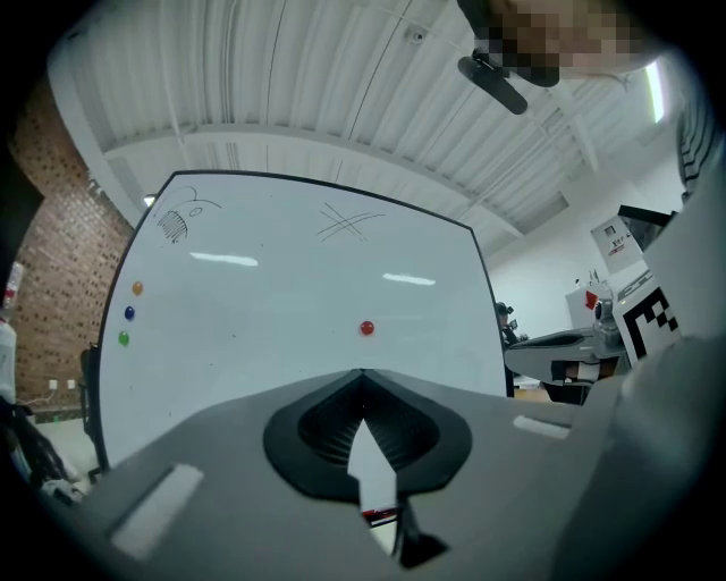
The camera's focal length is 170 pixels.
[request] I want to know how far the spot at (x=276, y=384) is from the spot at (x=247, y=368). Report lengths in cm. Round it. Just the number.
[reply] 6
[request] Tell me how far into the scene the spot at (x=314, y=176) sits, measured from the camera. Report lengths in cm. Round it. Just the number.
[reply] 201
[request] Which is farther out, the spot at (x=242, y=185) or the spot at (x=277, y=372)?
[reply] spot at (x=242, y=185)
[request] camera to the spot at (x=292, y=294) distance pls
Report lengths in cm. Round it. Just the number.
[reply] 35
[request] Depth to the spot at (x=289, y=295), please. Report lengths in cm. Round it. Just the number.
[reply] 35
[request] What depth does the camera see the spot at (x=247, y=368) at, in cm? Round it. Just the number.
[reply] 27
